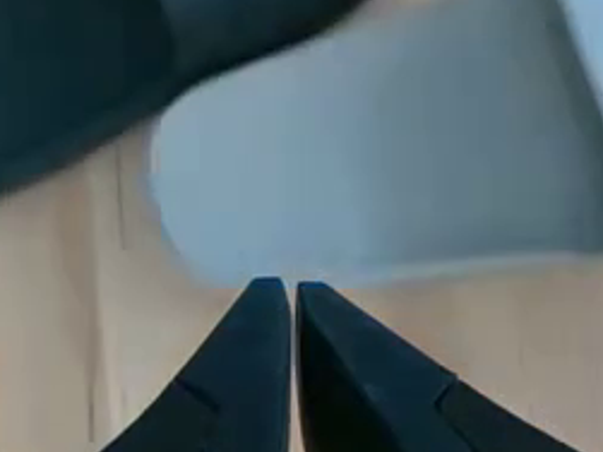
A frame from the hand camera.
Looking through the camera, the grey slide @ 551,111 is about 26 centimeters away.
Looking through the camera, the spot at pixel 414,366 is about 8 centimeters away.
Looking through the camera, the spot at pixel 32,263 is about 28 centimeters away.
